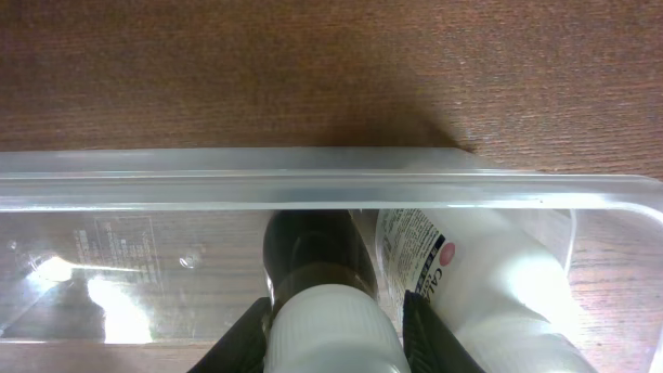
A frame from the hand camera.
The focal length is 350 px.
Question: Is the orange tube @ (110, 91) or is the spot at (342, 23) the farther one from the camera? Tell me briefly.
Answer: I don't see an orange tube.

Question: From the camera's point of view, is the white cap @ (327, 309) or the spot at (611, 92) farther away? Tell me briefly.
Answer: The spot at (611, 92).

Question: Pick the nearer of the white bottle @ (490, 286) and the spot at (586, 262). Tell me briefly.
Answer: Looks like the white bottle @ (490, 286).

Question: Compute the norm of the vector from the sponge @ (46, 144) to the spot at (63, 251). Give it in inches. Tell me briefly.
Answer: This image doesn't seem to have a sponge in it.

